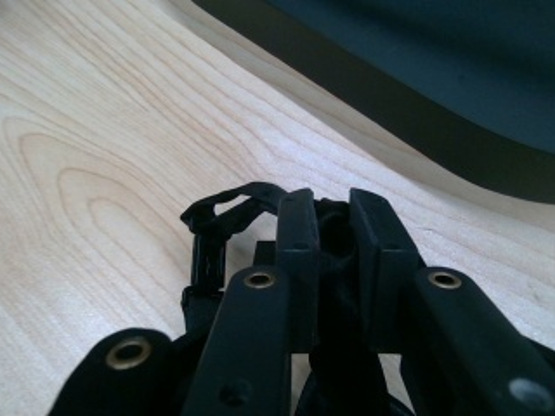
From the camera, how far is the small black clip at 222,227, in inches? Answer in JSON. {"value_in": 4.7}
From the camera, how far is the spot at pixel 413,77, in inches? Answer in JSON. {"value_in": 6.5}
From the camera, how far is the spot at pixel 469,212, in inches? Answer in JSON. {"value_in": 5.4}
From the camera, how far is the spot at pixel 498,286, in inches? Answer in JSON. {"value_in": 4.9}
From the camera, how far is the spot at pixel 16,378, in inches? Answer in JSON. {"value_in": 5.0}
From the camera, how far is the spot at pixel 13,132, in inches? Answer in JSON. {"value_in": 6.8}
